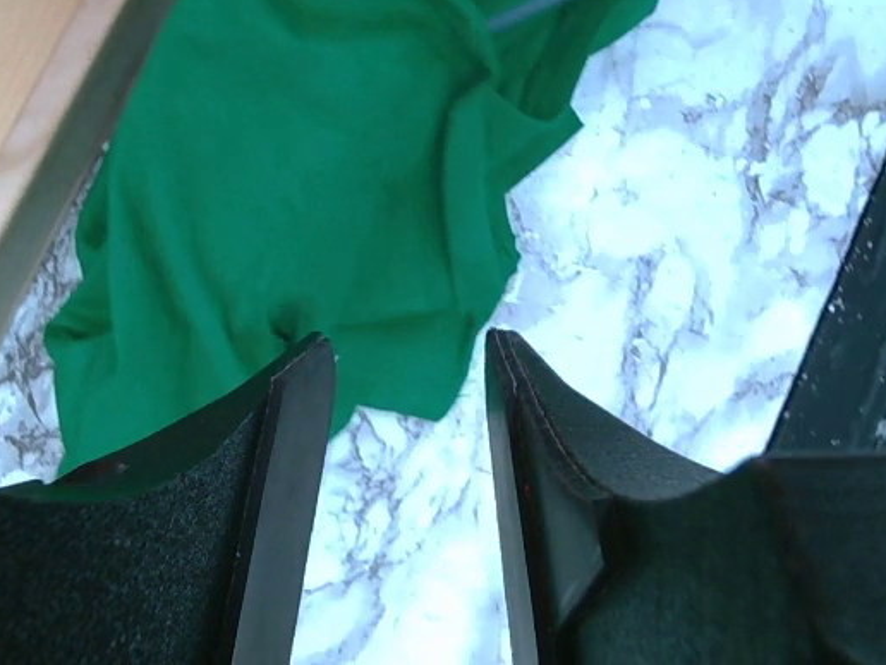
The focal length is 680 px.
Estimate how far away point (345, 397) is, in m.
0.325
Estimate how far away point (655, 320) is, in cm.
37.8
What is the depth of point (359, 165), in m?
0.278
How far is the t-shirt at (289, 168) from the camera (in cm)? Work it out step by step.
Actual size ≈ 18.2 cm
Opposite edges: (134, 89), (506, 278)
Size in the image = √((506 - 134)² + (278 - 89)²) = 417 px
Distance = focal length × actual size / size in the image = 680 × 18.2 / 417 = 29.7 cm
